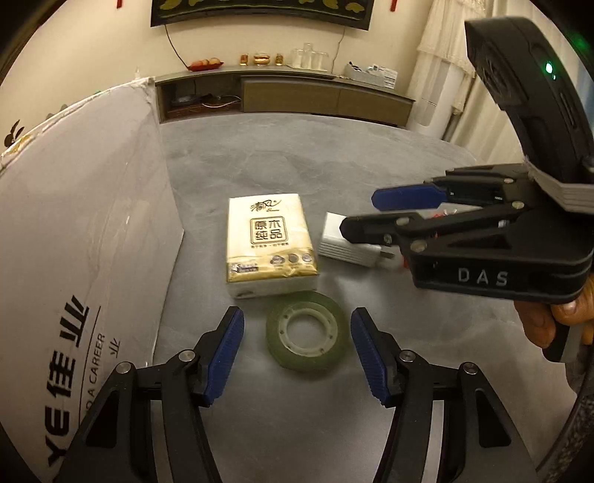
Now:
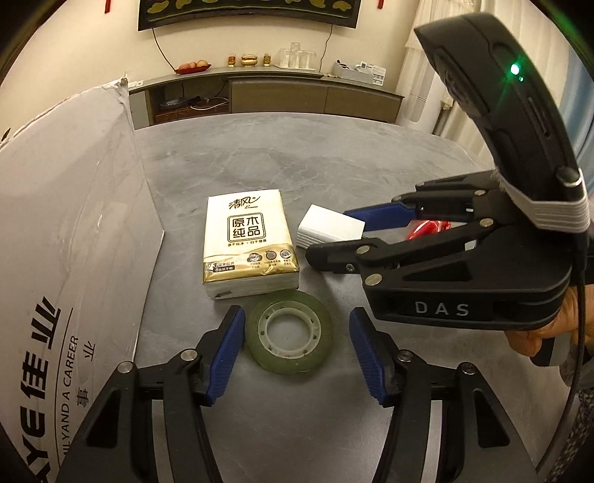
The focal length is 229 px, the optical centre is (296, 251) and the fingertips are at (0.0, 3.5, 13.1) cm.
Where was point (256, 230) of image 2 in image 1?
[278, 233]
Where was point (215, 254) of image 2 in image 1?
[239, 255]
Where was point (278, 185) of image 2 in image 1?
[296, 188]
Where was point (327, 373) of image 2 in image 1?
[342, 371]
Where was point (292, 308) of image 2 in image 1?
[310, 308]
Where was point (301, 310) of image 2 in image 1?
[319, 310]
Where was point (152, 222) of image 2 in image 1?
[173, 221]
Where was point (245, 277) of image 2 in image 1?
[268, 278]
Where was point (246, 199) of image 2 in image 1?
[267, 202]
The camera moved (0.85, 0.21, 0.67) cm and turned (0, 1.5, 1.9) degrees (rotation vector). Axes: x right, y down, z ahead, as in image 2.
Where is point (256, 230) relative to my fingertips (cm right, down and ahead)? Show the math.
In image 1: (278, 233)
Lens distortion: too large to triangulate
Depth by eye ≈ 13.7 cm
Right of the camera = (x − centre x) × depth ÷ focal length = (256 − 296) × 13.7 ÷ 229 = -2.4 cm
Down from the camera = (y − centre y) × depth ÷ focal length = (230 − 251) × 13.7 ÷ 229 = -1.3 cm
Offset = (right, down, depth) − fingertips = (-2.4, -1.3, 13.7) − (0.0, 3.5, 13.1) = (-2.4, -4.8, 0.6) cm
If I closed now, would that point be between the fingertips? no
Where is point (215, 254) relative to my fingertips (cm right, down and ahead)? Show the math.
In image 1: (239, 255)
Lens distortion: too large to triangulate
Depth by eye ≈ 12.4 cm
Right of the camera ≈ -4.6 cm
Down from the camera ≈ 0.2 cm
Offset = (right, down, depth) − fingertips = (-4.6, 0.2, 12.4) − (0.0, 3.5, 13.1) = (-4.6, -3.3, -0.7) cm
If I closed now, would that point be between the fingertips? no
